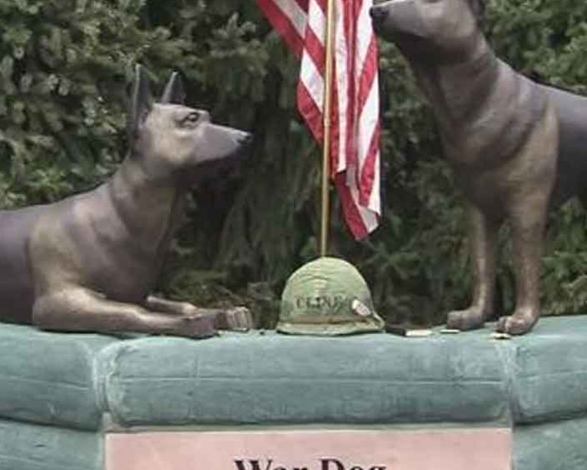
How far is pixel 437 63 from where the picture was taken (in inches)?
198

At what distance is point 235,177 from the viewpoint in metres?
7.76

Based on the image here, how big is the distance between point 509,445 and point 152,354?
1.10m

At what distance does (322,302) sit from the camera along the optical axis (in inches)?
188

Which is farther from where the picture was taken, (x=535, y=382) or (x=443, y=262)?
(x=443, y=262)

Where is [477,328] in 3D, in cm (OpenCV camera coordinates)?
(62, 32, 519)

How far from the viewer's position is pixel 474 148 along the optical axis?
16.5ft

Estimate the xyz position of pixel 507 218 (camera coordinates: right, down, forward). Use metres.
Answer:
(0.71, -0.05, 5.12)

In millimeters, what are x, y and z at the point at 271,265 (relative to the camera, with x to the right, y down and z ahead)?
(-111, 150, 7626)

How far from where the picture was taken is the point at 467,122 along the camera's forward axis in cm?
503

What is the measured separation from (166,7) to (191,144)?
2.75 m

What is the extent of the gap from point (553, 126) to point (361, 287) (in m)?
0.86

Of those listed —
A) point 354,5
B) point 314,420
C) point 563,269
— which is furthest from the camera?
point 563,269

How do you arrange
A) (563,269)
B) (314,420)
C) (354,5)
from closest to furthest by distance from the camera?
1. (314,420)
2. (354,5)
3. (563,269)

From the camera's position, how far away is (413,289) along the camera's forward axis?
775cm

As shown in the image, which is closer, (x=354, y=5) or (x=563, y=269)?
(x=354, y=5)

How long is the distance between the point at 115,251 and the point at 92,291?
0.47 ft

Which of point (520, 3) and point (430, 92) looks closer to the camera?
point (430, 92)

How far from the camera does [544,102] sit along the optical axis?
512 centimetres

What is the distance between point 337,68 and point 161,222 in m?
1.14

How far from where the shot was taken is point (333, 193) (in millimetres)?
7430

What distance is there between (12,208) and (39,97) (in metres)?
0.62

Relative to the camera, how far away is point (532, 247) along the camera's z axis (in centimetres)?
504
